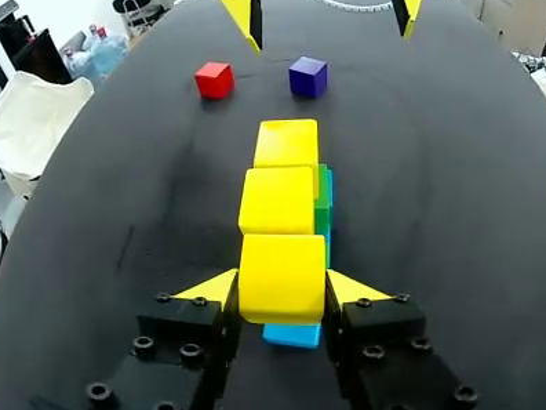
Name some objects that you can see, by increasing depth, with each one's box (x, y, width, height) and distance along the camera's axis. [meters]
blue cube: [263, 324, 58, 25], 0.135 m
purple cube: [288, 57, 40, 41], 0.285 m
red cube: [194, 62, 40, 37], 0.301 m

